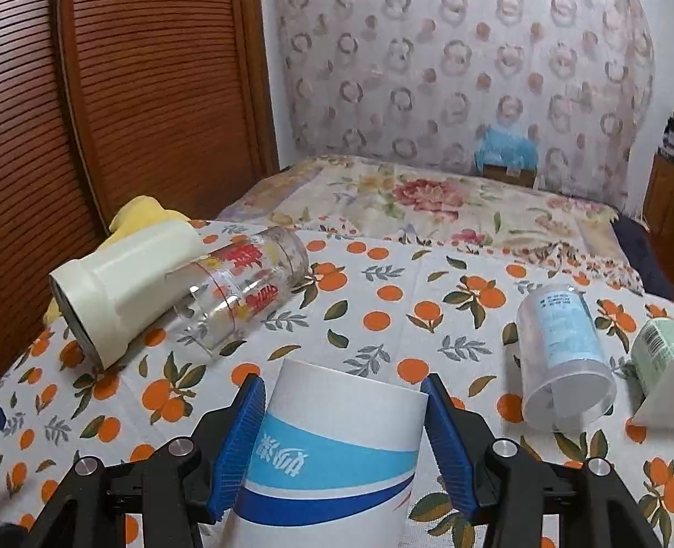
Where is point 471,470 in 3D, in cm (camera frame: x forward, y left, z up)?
(6.7, -3.2, -4.7)

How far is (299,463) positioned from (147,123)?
103.2cm

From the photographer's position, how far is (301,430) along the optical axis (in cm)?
8.7

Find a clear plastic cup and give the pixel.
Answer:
[562,361]

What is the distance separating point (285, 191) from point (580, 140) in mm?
1698

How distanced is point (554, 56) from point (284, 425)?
7.057 ft

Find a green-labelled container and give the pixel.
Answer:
(673,373)

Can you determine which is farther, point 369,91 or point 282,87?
point 282,87

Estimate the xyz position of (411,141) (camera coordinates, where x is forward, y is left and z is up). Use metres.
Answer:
(1.972, -0.459, 0.831)

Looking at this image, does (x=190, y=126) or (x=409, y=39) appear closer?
(x=190, y=126)

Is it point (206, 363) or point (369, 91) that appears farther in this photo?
point (369, 91)

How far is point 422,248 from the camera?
1.109ft

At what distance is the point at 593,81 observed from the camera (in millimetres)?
1255

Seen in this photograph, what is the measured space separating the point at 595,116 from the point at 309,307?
206.6 cm

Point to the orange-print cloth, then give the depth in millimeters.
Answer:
[398, 313], 263 millimeters

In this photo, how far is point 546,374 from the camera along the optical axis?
0.146 metres

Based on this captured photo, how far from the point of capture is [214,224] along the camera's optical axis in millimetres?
432

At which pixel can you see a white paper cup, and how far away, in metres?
(326, 497), 0.078 metres

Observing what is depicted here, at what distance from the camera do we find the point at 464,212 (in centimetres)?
103.7

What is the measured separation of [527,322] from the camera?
191 millimetres

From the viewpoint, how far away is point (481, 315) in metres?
0.252
